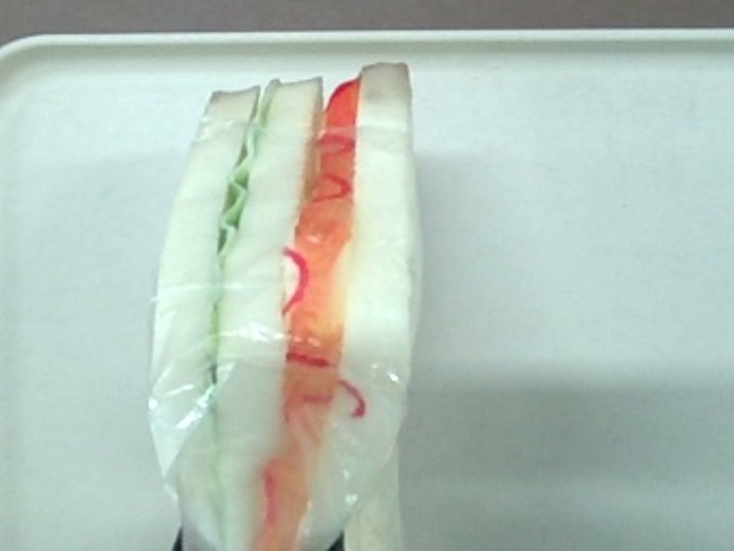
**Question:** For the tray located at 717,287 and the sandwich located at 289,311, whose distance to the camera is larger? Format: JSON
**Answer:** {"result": "tray"}

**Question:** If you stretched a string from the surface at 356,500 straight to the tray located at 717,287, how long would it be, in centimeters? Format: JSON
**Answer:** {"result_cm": 18.3}

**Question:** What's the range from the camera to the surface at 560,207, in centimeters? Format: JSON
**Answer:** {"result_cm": 26.9}

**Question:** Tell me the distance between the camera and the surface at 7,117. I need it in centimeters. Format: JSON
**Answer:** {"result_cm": 26.8}

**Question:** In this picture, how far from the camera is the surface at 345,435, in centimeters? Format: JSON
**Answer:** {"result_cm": 13.1}

